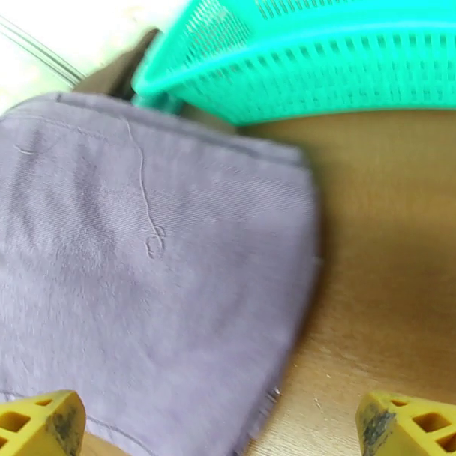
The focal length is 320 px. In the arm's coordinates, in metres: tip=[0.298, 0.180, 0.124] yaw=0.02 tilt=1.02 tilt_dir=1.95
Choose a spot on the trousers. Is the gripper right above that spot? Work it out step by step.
Trousers: at (130, 262)
Going straight down, the gripper lands at: (325, 393)
Error right in the image ≈ -0.092 m
Error up in the image ≈ 0.082 m
Image right, in the arm's axes = (cos(yaw), sin(yaw)) = (cos(0.02), sin(0.02)) = (1.000, 0.020)
Image up, in the arm's axes = (-sin(yaw), cos(yaw)) = (-0.020, 1.000)
Move = error right × image right + error up × image up = -0.092 × (1.000, 0.020) + 0.082 × (-0.020, 1.000) = (-0.094, 0.080) m
Target = tip + move = (0.298, 0.180) + (-0.094, 0.080) = (0.204, 0.260) m
Length of the move = √((-0.094)² + 0.080²) = 0.123 m
Lined up (within 0.02 m)? 0.123 ≥ 0.02, so no
